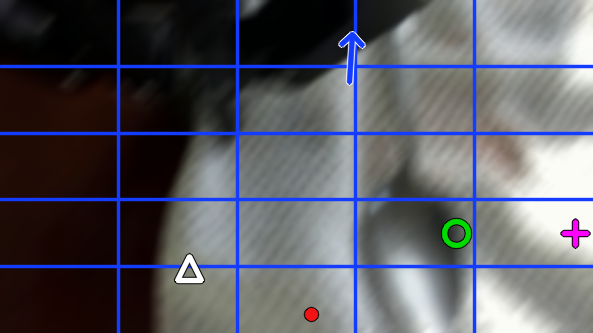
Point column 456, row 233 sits 16.0 centimetres from the camera.
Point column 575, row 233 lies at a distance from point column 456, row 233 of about 5.0 centimetres.
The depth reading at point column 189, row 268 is 14.7 centimetres.
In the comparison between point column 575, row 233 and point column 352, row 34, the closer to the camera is point column 352, row 34.
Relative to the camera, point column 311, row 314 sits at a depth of 14.6 centimetres.
